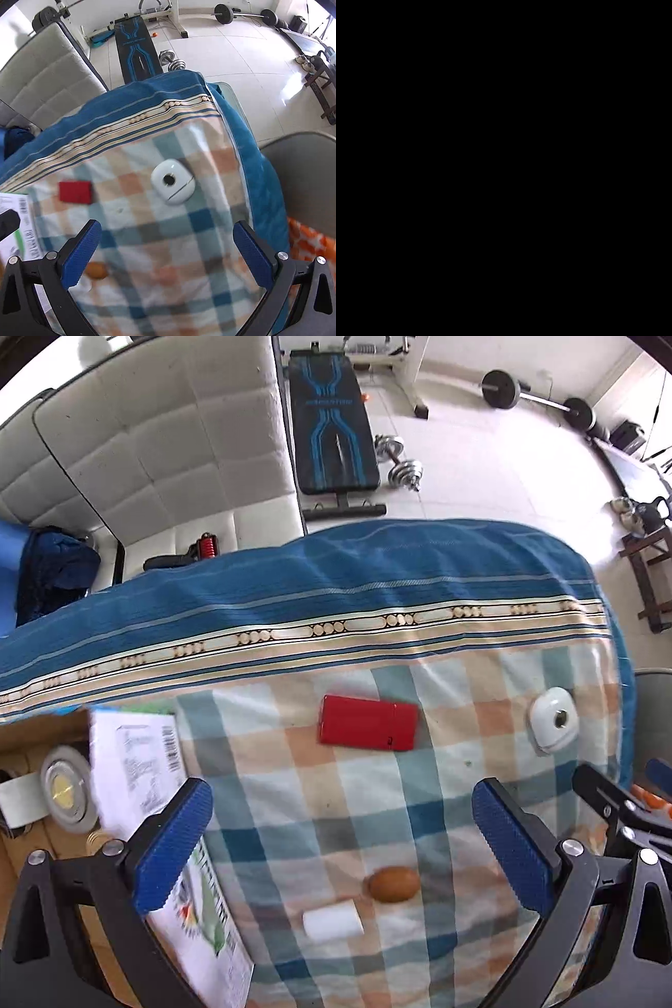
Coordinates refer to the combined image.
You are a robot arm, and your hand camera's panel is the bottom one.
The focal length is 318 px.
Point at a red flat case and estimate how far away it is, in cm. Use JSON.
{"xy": [368, 723], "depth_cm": 22.0}
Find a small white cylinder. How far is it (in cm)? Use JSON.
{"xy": [332, 924], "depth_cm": 19.5}
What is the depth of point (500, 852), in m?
0.084
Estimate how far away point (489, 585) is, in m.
0.218
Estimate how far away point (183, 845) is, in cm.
8.7
